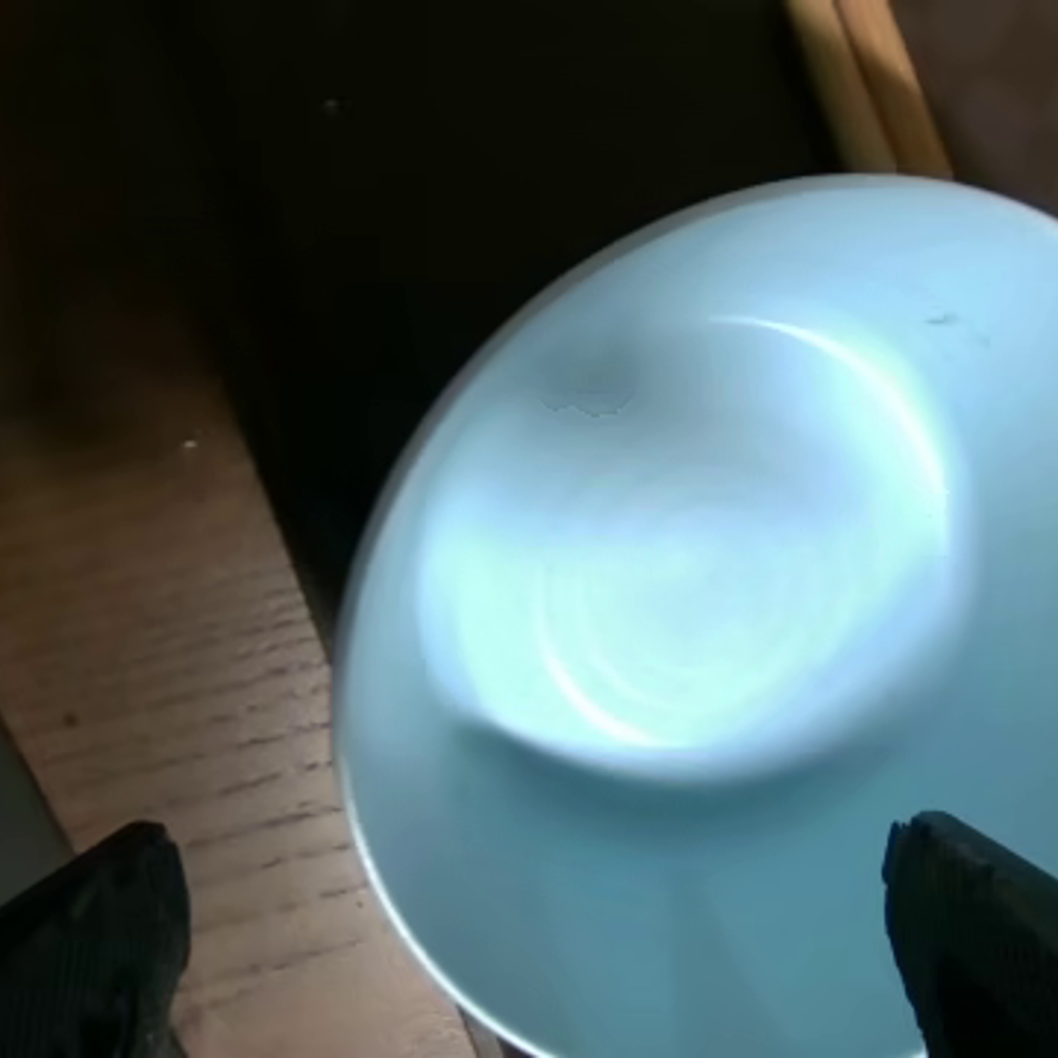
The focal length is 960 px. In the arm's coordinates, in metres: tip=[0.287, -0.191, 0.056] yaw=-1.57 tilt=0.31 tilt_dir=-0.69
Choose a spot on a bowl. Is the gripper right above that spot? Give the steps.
Bowl: pixel (803, 583)
Going straight down, the gripper lands at: (451, 676)
Offset right in the picture ≈ 0.060 m
Offset up in the picture ≈ 0.011 m
Picture right, in the arm's axes = (cos(yaw), sin(yaw)) = (cos(-1.57), sin(-1.57)) = (0.001, -1.000)
Picture up, in the arm's axes = (-sin(yaw), cos(yaw)) = (1.000, 0.001)
Move = offset right × picture right + offset up × picture up = 0.060 × (0.001, -1.000) + 0.011 × (1.000, 0.001) = (0.011, -0.060) m
Goal = tip + move = (0.287, -0.191) + (0.011, -0.060) = (0.298, -0.251) m
Distance to move = √(0.011² + (-0.060)²) = 0.061 m
Lined up (within 0.02 m)? 0.061 ≥ 0.02, so no
